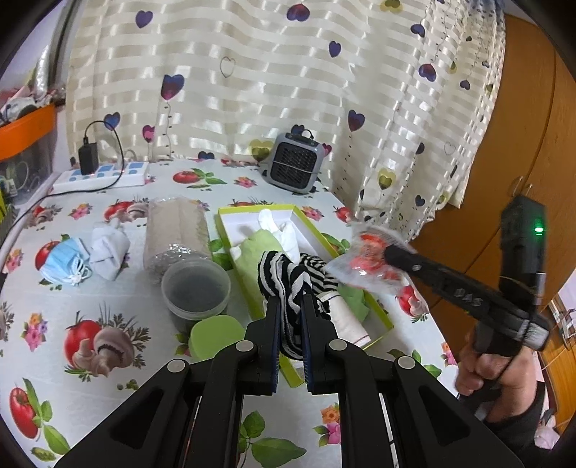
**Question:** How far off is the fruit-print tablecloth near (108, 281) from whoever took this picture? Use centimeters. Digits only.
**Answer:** 22

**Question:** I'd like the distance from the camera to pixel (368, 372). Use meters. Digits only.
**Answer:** 0.06

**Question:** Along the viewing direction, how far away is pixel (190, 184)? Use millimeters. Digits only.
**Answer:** 445

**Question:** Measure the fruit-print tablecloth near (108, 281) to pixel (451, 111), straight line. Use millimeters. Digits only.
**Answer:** 1084

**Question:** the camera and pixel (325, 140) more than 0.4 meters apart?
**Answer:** yes

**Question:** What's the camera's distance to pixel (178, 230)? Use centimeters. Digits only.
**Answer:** 24

